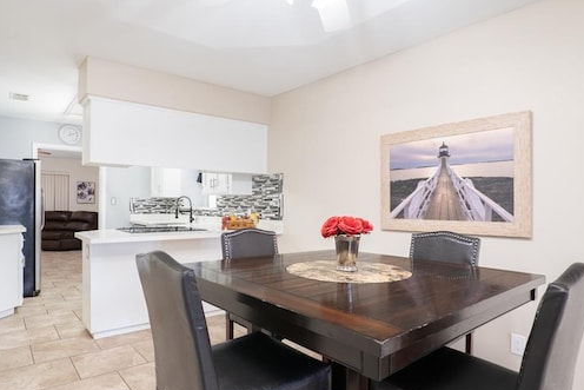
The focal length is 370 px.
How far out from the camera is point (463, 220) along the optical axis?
2.51m

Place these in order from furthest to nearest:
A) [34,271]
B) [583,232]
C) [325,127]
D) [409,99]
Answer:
1. [34,271]
2. [325,127]
3. [409,99]
4. [583,232]

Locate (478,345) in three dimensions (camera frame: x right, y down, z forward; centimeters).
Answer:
(124, 100, 246)

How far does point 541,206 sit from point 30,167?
5.04m

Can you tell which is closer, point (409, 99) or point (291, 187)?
point (409, 99)

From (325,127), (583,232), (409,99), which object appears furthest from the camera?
(325,127)

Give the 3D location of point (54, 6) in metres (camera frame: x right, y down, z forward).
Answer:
(-1.49, -1.18, 2.28)

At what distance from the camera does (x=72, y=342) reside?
295cm

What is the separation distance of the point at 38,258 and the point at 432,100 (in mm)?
4631

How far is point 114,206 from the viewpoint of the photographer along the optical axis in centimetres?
584

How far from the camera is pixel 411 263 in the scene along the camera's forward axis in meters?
2.12

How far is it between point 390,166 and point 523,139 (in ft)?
3.04

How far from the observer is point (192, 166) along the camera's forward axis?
3.74 meters

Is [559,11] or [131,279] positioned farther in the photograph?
[131,279]

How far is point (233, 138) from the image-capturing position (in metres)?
4.02

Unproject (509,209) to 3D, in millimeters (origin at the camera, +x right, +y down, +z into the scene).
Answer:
(1336, 89, 2307)

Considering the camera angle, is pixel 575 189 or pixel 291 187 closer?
pixel 575 189

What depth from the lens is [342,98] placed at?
3403 mm

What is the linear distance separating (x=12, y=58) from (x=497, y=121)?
383cm

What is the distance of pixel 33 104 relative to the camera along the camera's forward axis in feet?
15.2

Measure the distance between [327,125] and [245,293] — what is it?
2.47 m

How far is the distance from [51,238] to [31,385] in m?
6.71

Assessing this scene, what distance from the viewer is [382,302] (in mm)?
1249
